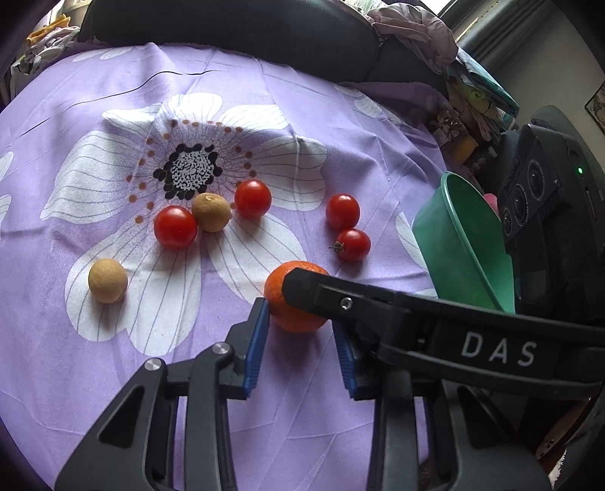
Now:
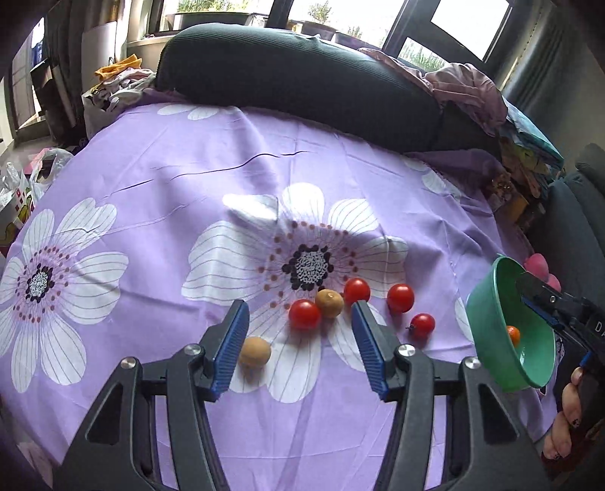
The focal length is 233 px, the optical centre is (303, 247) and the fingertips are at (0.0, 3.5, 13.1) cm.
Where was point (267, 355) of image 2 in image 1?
[120, 283]
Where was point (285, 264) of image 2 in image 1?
[158, 168]
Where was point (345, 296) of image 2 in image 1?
[235, 204]
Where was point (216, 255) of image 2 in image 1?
[77, 165]
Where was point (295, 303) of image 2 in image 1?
[162, 211]
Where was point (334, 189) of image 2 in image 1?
[237, 97]
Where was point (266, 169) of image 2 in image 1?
[161, 82]
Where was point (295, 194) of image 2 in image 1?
[187, 99]
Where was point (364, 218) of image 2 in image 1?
[269, 119]
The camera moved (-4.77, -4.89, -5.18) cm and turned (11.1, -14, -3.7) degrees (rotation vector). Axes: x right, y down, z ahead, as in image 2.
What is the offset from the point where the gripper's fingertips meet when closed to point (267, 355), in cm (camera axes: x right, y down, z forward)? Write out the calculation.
Match in image 1: (120, 283)
Lens distortion: too large to triangulate
Depth by eye: about 16.0 cm
Right of the camera: about -2.7 cm
Down from the camera: about 8.1 cm
Offset = (right, down, depth) - fingertips = (-2.7, 8.1, 16.0) - (0.0, 3.5, 13.1) = (-2.7, 4.6, 2.9) cm
Between the fingers? no
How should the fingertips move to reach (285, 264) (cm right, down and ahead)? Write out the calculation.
Match in image 1: (158, 168)
Lens distortion: too large to triangulate
Depth by eye: about 22.0 cm
Right of the camera = (x - centre x) * depth / focal length = (285 - 303) * 22.0 / 233 = -1.7 cm
Down from the camera = (y - centre y) * depth / focal length = (264 - 247) * 22.0 / 233 = 1.6 cm
Offset = (right, down, depth) - fingertips = (-1.7, 1.6, 22.0) - (0.0, 3.5, 13.1) = (-1.7, -1.9, 8.9) cm
Between the fingers? no
